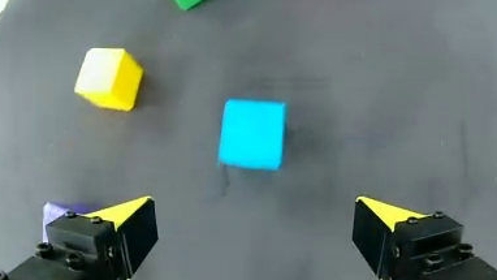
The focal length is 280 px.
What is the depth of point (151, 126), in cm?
16.8
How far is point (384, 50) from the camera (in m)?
0.181
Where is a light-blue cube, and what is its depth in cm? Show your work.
Location: (251, 141)
Edge pixels: (250, 168), (254, 101)
Apparent size = √((254 − 250)² + (168 − 101)²) = 67 px
Actual size ≈ 3.4 cm
Distance = focal length × actual size ÷ apparent size = 280 × 3.4 ÷ 67 = 14.2 cm
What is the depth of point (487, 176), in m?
0.146
